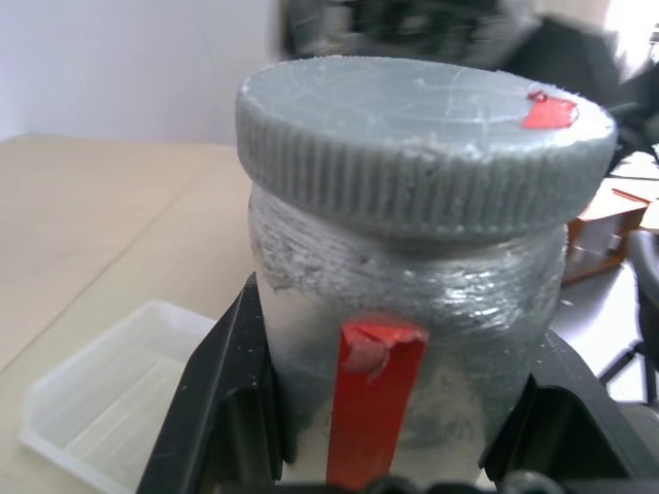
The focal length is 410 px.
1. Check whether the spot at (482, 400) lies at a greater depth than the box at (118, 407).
no
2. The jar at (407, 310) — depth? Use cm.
~5.3 cm
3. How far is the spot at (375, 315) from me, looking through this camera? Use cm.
~5.4 cm
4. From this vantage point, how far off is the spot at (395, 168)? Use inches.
~1.9 in
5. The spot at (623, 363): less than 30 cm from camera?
no
